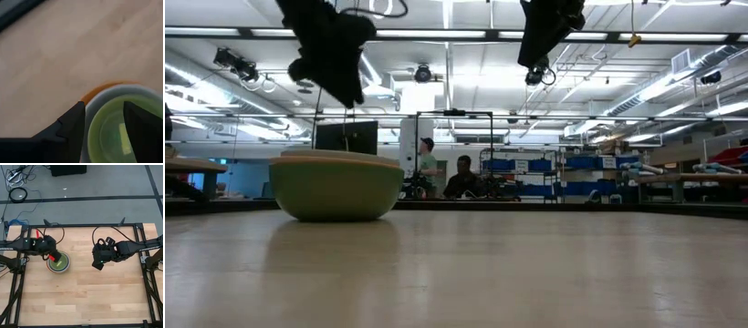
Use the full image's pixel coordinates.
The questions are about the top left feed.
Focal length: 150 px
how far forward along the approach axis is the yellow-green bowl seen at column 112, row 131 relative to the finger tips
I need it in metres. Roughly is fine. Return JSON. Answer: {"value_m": 0.09}
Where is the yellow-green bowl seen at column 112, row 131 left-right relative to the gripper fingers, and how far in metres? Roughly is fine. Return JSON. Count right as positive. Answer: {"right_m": 0.02}
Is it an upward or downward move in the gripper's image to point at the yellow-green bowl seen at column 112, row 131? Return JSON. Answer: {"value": "down"}
